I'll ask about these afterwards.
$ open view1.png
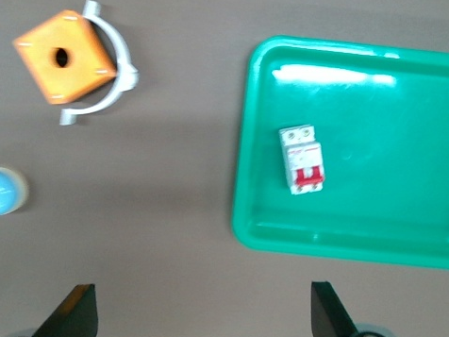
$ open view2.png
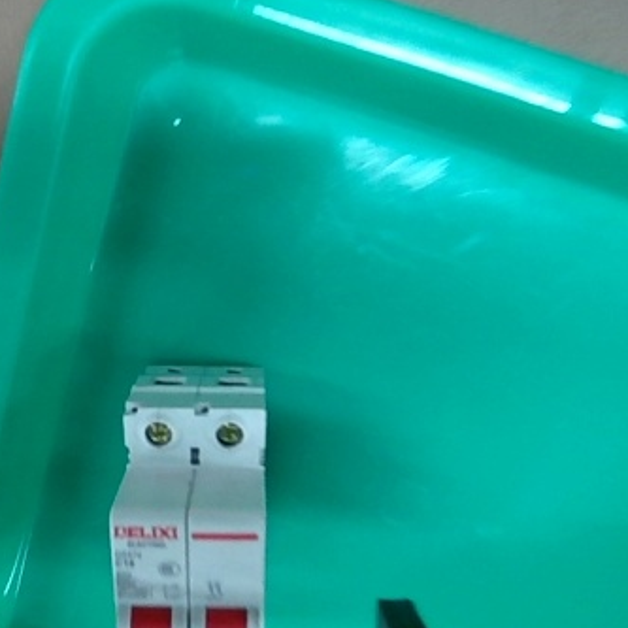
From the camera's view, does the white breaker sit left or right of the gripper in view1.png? right
